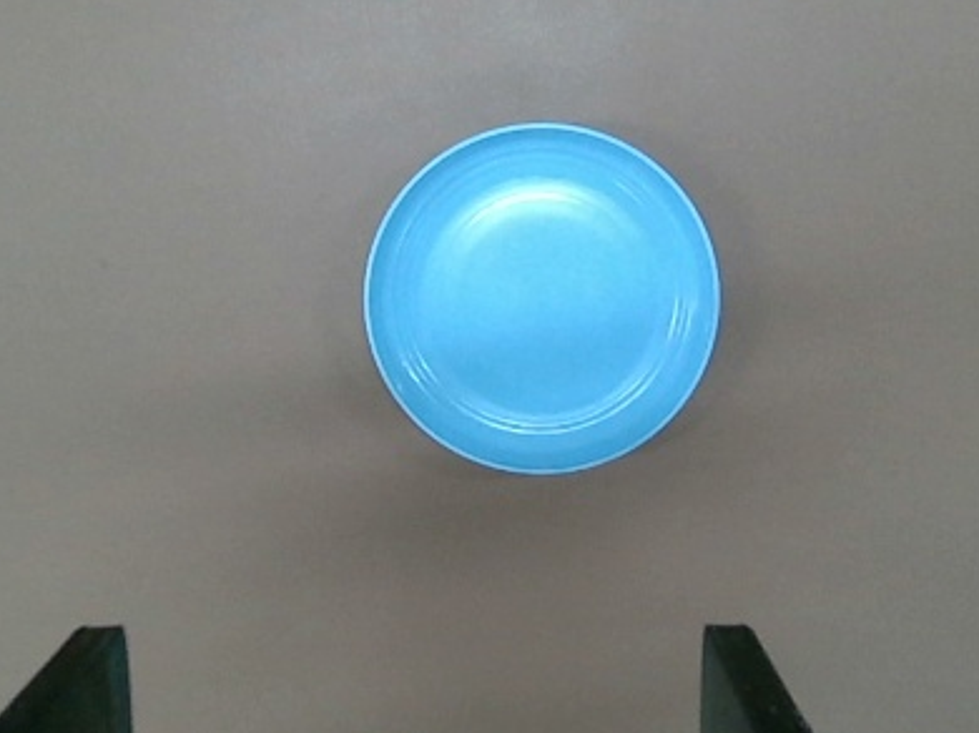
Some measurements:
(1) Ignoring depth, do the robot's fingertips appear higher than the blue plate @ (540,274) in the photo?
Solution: No.
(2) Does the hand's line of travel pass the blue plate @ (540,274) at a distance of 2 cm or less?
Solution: no
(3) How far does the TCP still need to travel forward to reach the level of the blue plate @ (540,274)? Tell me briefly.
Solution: 40.0 cm more.
